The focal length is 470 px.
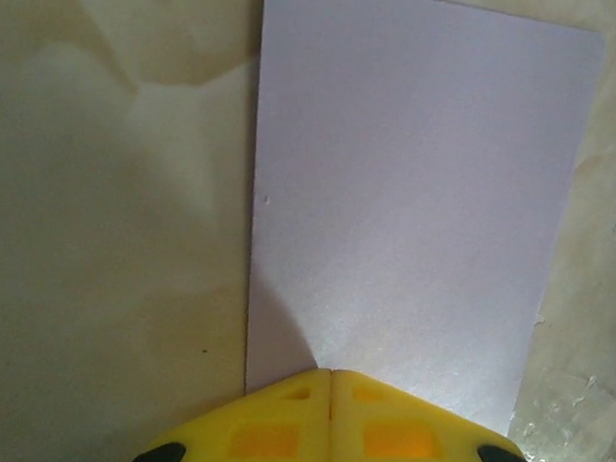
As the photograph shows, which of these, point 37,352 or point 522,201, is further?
point 522,201

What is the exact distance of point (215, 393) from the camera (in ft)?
0.260

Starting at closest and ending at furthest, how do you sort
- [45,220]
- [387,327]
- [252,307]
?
[45,220] < [252,307] < [387,327]

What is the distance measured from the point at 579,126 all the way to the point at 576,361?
0.101 m

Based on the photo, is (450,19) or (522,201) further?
(522,201)

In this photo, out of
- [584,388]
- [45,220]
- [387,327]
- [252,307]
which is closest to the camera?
[45,220]

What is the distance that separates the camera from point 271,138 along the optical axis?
70mm

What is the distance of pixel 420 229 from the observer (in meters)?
0.096

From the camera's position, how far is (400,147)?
0.281 feet

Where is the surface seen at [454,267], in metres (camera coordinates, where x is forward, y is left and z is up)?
(0.108, -0.034, -0.008)

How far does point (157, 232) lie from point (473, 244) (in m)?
0.074

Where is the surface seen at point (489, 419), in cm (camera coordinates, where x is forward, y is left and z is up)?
(14.7, -5.7, -5.9)

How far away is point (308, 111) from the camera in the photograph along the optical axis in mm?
72

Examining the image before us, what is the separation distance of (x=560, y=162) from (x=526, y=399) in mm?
85

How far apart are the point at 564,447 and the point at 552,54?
0.176 m

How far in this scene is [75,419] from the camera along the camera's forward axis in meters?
0.066

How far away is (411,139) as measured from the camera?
0.284ft

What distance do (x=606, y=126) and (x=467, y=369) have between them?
8.0 cm

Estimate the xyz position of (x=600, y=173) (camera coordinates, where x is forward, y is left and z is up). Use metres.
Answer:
(0.137, -0.088, 0.017)

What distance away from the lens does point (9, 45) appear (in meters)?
0.049

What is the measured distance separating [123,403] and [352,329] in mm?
44

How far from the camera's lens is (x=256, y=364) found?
8.2 centimetres
